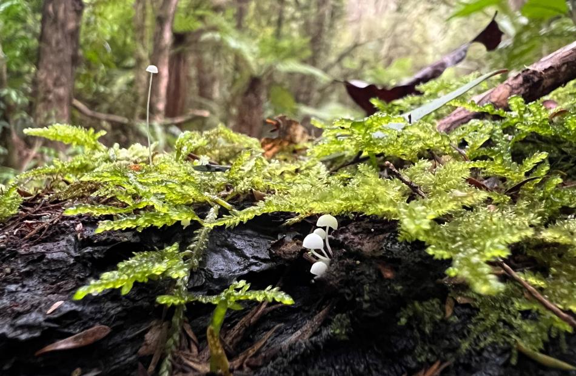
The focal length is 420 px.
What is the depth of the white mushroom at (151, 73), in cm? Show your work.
Endpoints: (151, 64), (151, 163)
Actual span: about 4.3 cm
Span in pixels = 163 - 64 = 99 px
Distance = focal length * actual span / span in pixels = 420 * 4.3 / 99 = 18.2 cm
